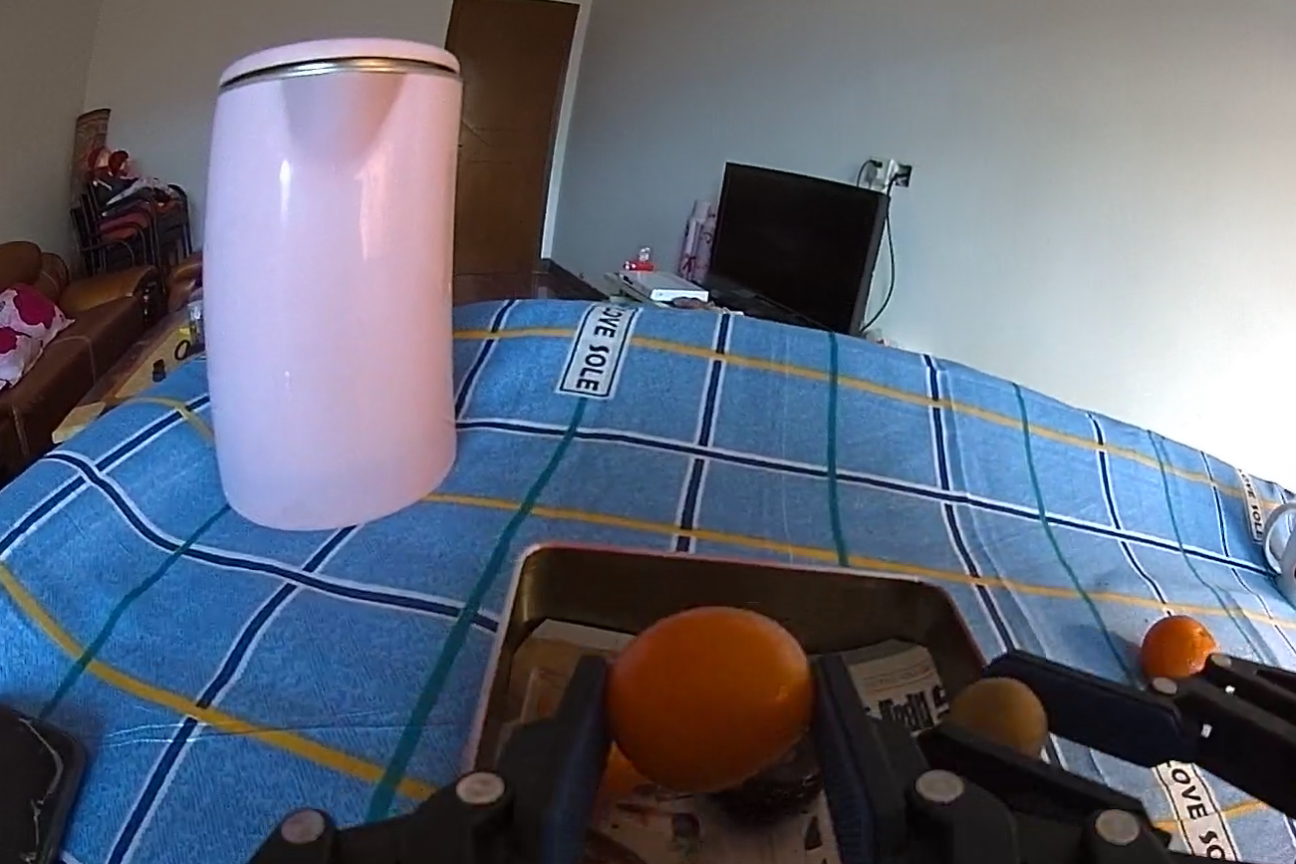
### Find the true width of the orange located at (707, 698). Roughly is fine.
4 cm

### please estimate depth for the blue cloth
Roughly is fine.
16 cm

